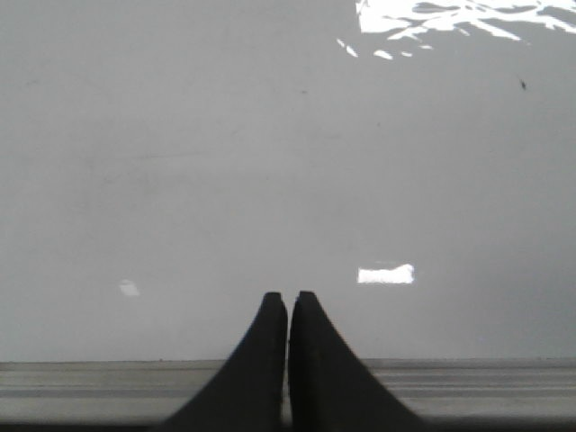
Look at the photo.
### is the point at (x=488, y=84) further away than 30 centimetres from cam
No

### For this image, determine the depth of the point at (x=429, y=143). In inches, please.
6.5 inches

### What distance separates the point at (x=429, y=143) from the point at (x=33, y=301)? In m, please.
0.160 metres

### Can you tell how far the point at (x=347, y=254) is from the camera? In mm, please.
163 millimetres

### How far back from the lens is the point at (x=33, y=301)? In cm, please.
17.0 centimetres

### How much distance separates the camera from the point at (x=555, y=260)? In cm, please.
15.7 centimetres

